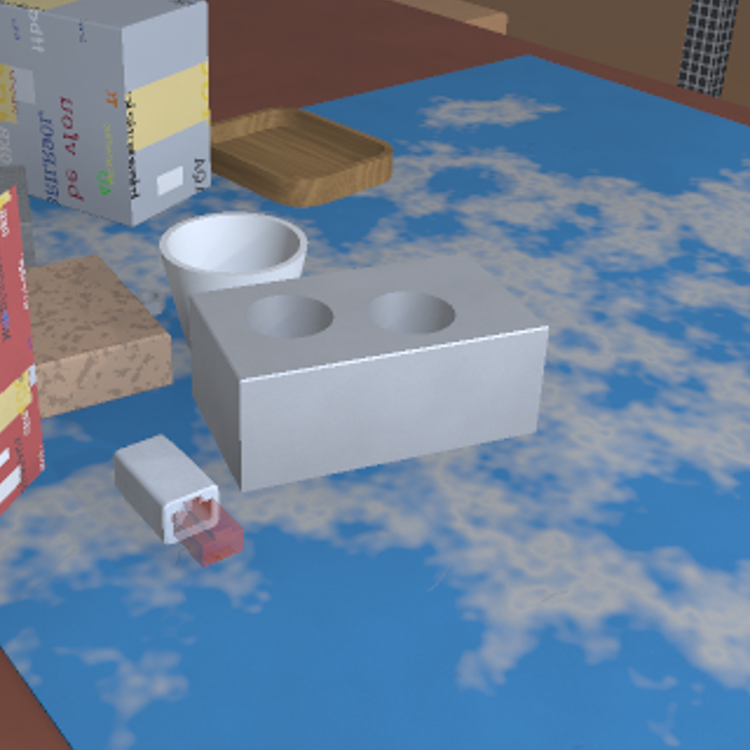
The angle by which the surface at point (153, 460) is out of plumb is 90 deg.
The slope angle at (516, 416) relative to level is 90 deg.
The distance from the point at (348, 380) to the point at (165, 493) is 5.6 cm.
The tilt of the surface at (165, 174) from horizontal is 90 deg.
